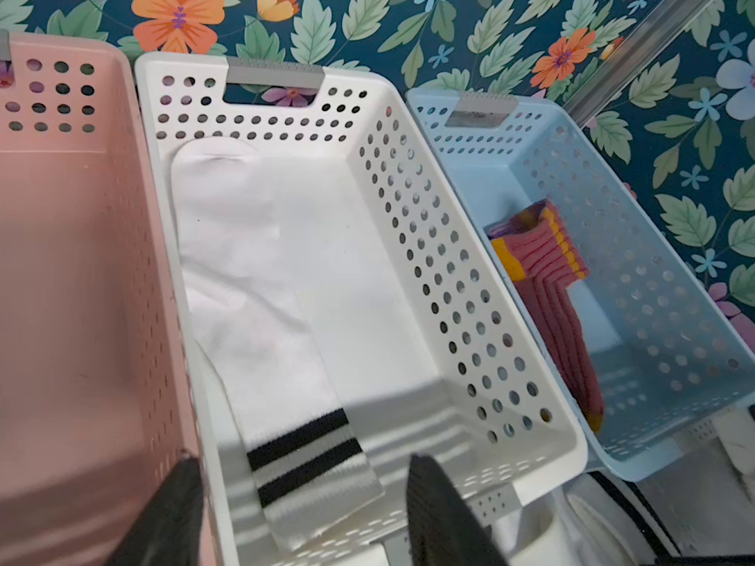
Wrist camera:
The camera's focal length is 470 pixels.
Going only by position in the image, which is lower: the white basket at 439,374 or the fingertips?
The fingertips
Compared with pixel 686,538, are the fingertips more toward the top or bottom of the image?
Top
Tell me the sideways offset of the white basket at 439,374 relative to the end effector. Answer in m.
Right 0.095 m
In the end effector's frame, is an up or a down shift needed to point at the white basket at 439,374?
Down
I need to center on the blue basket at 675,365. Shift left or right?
Right
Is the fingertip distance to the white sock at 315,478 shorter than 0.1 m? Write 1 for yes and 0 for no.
0
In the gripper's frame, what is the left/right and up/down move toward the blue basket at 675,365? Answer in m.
Right 0.318 m, down 0.204 m
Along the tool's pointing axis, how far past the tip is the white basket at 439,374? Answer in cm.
19.9 cm
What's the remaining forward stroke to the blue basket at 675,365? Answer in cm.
24.4 cm
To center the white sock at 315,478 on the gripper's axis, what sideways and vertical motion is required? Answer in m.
Right 0.001 m, down 0.163 m
